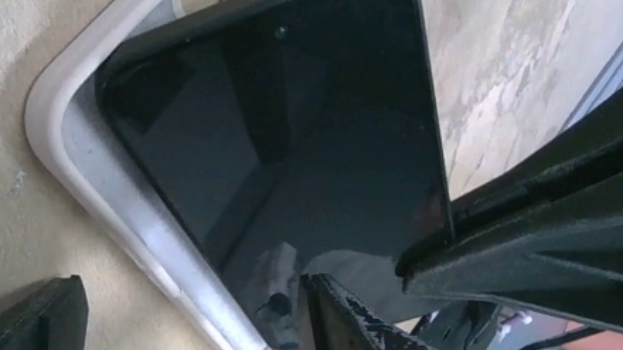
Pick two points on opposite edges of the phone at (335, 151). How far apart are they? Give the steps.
Real span ≈ 6.9 cm
Edge pixels: (176, 216), (435, 112)
Apparent span = √((435 - 176)² + (216 - 112)²) = 279 px
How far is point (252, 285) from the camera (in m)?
0.185
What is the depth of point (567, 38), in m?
0.419
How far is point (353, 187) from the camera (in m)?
0.161
